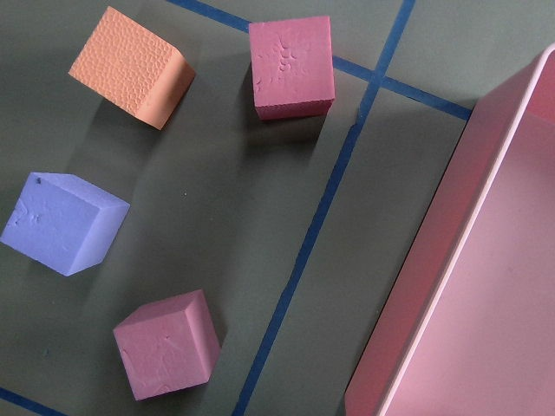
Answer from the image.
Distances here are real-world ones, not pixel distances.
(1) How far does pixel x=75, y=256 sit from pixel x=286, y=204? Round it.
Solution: 0.18 meters
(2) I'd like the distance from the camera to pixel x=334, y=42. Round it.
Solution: 0.35 meters
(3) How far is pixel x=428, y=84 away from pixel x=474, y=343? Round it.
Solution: 0.23 meters
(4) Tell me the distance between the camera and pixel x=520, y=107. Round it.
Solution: 0.25 meters
